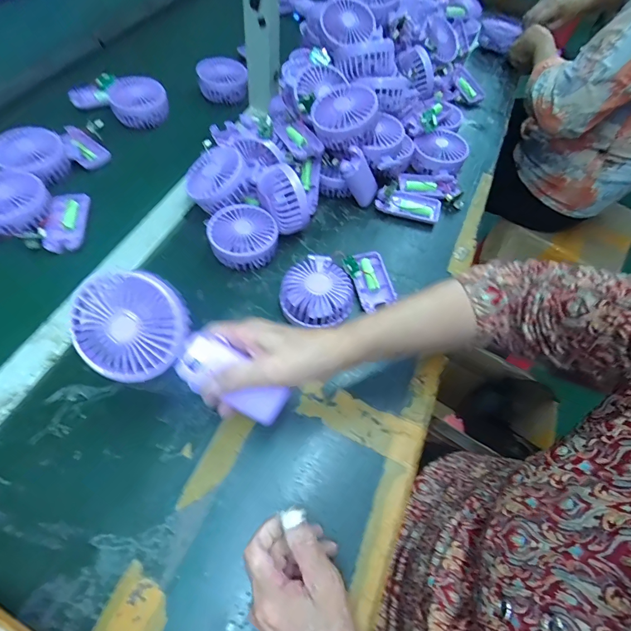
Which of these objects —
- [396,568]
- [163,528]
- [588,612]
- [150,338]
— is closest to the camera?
[588,612]

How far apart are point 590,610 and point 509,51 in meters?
1.06

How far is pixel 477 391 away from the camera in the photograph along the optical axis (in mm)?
1008

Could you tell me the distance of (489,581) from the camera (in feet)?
0.90

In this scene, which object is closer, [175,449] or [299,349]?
[299,349]

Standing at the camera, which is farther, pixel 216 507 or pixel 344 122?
pixel 344 122

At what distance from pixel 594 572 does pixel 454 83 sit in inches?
32.65

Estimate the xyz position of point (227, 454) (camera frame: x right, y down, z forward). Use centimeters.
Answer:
(-8.8, 14.0, 37.3)

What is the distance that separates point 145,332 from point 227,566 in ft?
0.71

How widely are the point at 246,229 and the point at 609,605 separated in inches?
17.99

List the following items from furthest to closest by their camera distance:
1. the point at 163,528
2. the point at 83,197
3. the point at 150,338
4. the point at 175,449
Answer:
the point at 83,197 > the point at 175,449 > the point at 163,528 > the point at 150,338

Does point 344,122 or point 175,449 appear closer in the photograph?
point 175,449

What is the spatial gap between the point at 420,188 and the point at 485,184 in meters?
0.13

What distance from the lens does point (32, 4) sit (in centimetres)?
78.2

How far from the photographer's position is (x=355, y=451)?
1.257 ft

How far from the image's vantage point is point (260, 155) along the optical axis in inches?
20.16

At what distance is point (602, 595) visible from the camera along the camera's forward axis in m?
0.21

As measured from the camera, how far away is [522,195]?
35.38 inches

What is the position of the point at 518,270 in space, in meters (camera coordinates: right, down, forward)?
(0.196, -0.044, 0.357)

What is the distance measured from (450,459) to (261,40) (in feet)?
2.22

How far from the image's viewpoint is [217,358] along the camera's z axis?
12.18 inches

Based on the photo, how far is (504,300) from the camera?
1.107ft

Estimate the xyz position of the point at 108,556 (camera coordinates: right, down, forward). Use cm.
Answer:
(-18.0, 20.9, 32.3)
